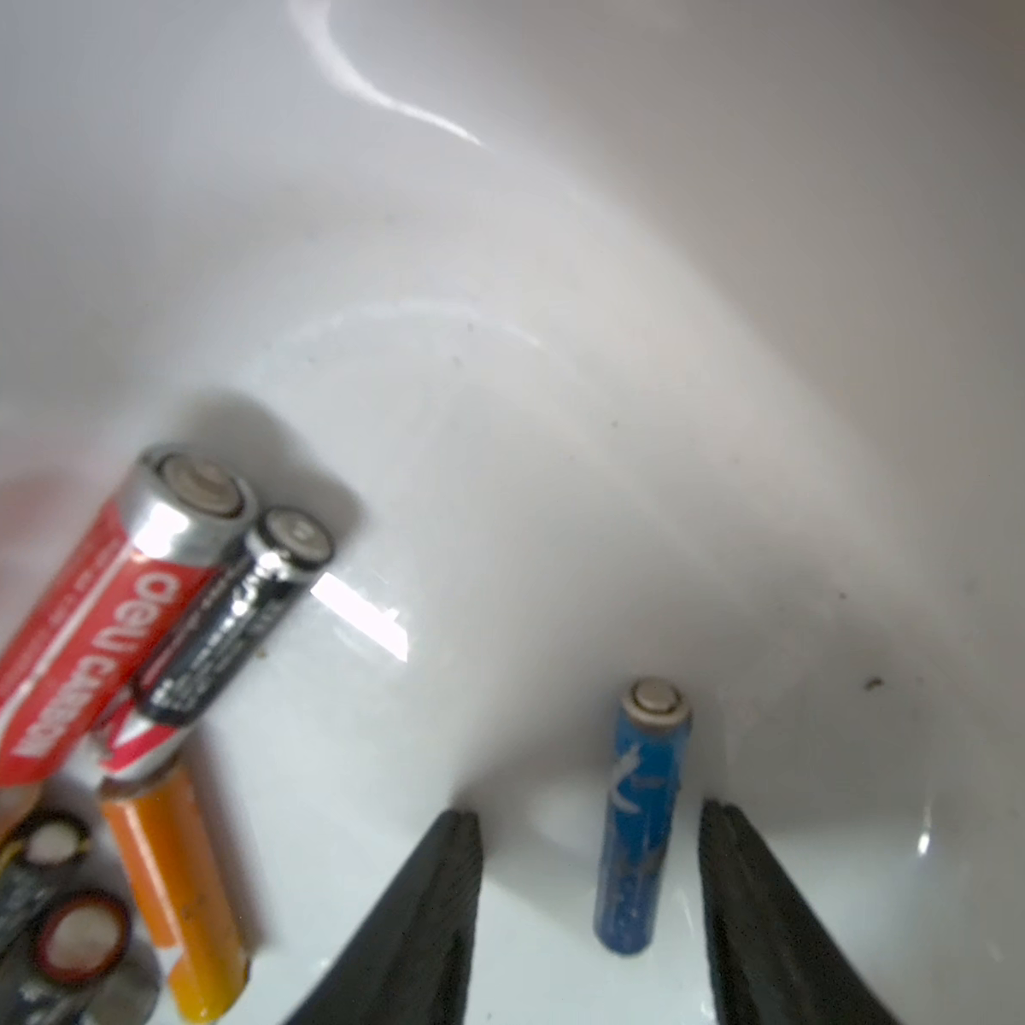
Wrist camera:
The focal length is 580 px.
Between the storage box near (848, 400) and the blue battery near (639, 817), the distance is 6.3 cm.
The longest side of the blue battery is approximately 4.4 cm.
